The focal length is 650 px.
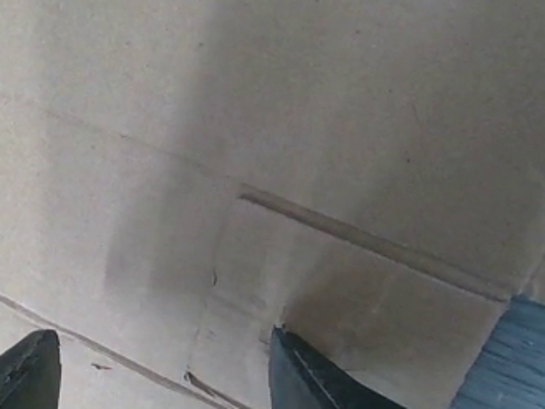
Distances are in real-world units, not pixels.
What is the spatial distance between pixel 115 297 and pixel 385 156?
0.258 feet

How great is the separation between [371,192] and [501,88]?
0.029 meters

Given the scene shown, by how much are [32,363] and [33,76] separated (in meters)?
0.071

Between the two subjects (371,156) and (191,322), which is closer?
(371,156)

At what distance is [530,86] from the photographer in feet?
0.386

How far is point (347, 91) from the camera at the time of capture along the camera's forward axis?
5.02 inches

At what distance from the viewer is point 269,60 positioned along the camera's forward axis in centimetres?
13.1

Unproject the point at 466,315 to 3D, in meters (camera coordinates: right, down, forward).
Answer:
(0.038, 0.022, 0.135)

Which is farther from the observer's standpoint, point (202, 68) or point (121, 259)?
point (121, 259)

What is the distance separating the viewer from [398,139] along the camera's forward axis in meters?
0.128

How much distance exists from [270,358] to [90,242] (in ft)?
0.178

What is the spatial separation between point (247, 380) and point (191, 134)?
6.2 centimetres

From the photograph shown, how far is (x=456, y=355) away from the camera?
13.8 centimetres

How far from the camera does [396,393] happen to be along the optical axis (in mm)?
146

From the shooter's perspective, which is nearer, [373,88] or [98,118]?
[373,88]

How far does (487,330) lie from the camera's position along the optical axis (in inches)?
5.29

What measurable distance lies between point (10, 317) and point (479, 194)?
0.132 metres

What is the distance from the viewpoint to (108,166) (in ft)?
0.498

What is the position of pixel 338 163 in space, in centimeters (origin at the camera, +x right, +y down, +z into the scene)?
(1.3, -0.8, 13.3)

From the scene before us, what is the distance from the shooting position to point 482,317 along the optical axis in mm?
134

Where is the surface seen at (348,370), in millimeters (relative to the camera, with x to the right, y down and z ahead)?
(17, 37, 149)
